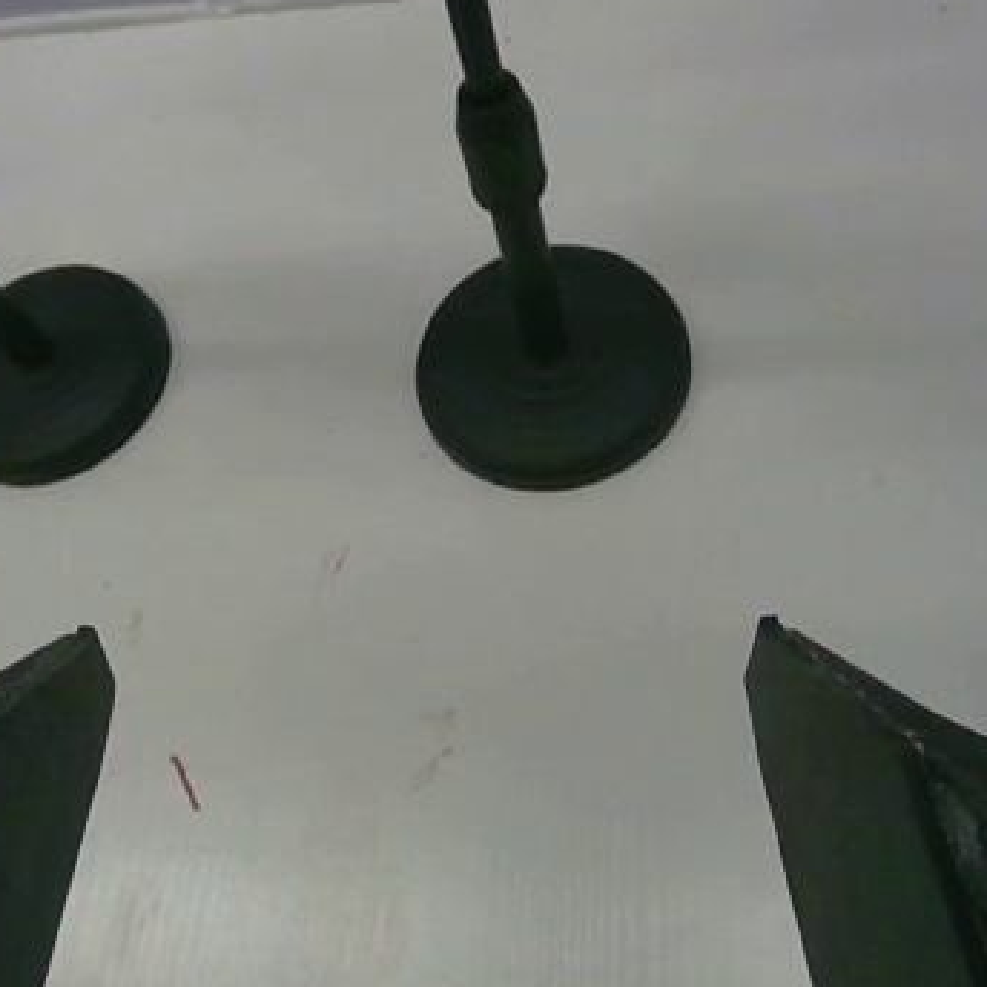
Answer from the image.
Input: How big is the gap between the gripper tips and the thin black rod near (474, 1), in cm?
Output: 21.3 cm
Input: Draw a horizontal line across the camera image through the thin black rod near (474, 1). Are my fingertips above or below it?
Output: below
